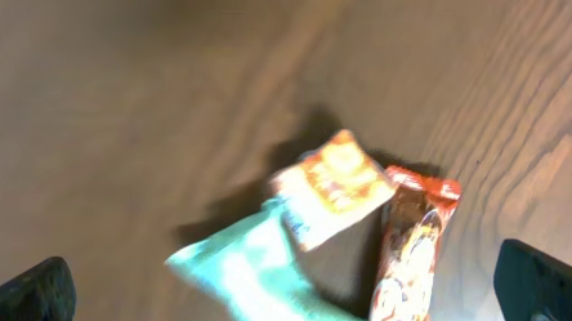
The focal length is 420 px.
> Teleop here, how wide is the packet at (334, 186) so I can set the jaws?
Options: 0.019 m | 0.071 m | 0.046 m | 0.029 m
0.071 m
